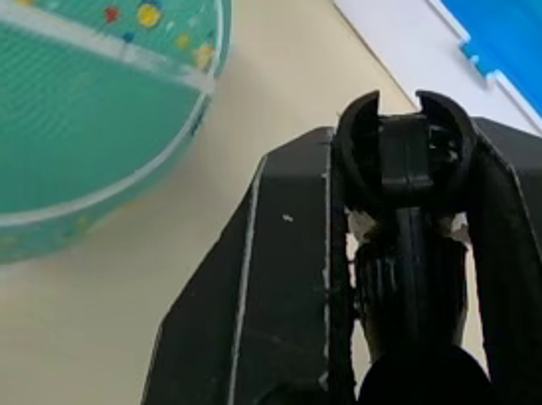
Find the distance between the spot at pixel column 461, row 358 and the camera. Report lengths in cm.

8.2 cm.

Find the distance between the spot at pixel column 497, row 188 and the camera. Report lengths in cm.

8.2 cm.

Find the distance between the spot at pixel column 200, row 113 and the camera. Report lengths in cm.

24.9 cm.

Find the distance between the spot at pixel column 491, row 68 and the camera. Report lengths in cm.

41.2 cm.

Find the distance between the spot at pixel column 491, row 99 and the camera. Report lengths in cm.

42.4 cm.

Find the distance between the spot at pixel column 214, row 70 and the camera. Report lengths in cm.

24.3 cm.

